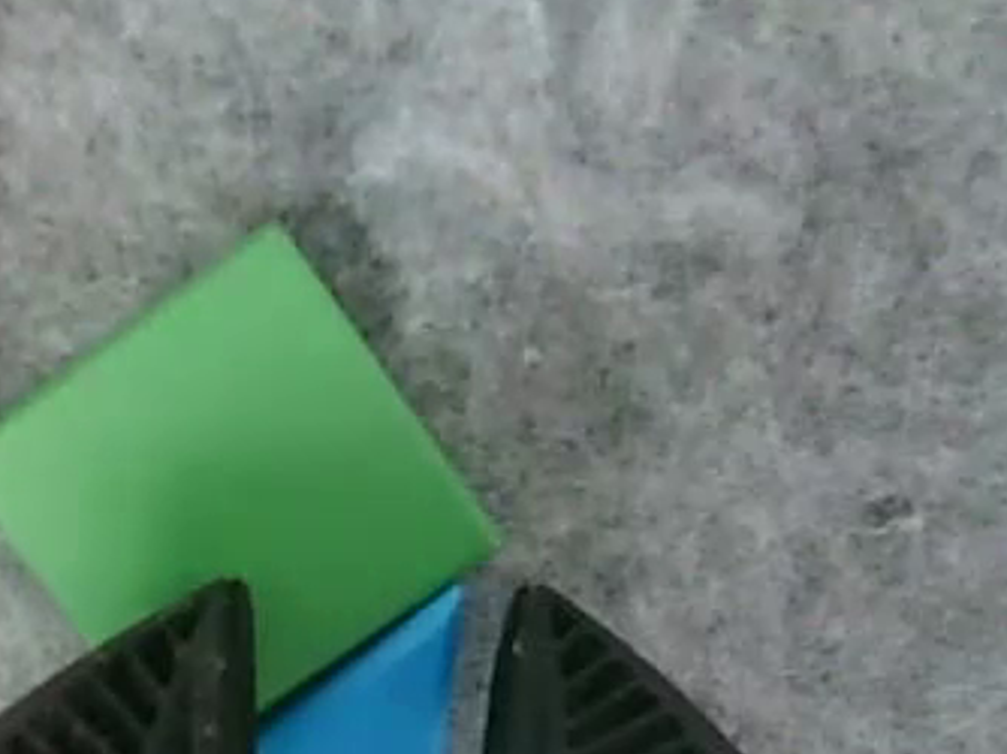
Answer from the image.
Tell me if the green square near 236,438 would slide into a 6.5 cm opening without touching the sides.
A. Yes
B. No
A
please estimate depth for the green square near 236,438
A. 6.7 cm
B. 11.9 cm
B
